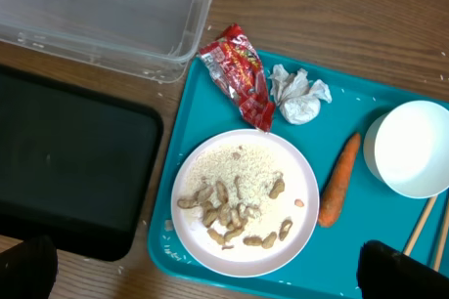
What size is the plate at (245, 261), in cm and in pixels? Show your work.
Real size ≈ 18.6 cm
Edges: (192, 255), (298, 150)
Apparent size = sqrt((298 - 192)^2 + (255 - 150)^2) = 149 px
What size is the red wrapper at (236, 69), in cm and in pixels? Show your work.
Real size ≈ 12.1 cm
Edges: (217, 39), (271, 124)
Apparent size = sqrt((271 - 217)^2 + (124 - 39)^2) = 101 px
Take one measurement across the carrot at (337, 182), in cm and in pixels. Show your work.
Real size ≈ 11.8 cm
Edges: (325, 226), (350, 138)
Apparent size = sqrt((350 - 325)^2 + (226 - 138)^2) = 91 px
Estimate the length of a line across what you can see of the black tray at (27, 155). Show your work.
Real size ≈ 20.2 cm
Edges: (5, 234), (50, 80)
Apparent size = sqrt((50 - 5)^2 + (234 - 80)^2) = 160 px
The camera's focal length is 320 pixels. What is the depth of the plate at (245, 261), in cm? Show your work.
Depth = focal length * real size / apparent size = 320 * 18.6 / 149 = 39.9 cm
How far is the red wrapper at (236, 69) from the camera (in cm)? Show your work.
Depth = focal length * real size / apparent size = 320 * 12.1 / 101 = 38.3 cm
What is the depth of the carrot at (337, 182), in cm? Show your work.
Depth = focal length * real size / apparent size = 320 * 11.8 / 91 = 41.5 cm
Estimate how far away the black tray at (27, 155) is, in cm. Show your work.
Depth = focal length * real size / apparent size = 320 * 20.2 / 160 = 40.4 cm
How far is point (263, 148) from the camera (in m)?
0.405
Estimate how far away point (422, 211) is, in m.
0.433
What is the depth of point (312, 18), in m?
0.421
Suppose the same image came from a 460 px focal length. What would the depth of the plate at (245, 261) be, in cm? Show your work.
Depth = focal length * real size / apparent size = 460 * 18.6 / 149 = 57.4 cm
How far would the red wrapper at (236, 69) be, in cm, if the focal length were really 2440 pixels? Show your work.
Depth = focal length * real size / apparent size = 2440 * 12.1 / 101 = 292.3 cm
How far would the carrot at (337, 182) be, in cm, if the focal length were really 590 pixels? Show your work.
Depth = focal length * real size / apparent size = 590 * 11.8 / 91 = 76.5 cm
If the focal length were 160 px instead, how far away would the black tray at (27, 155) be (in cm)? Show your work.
Depth = focal length * real size / apparent size = 160 * 20.2 / 160 = 20.2 cm
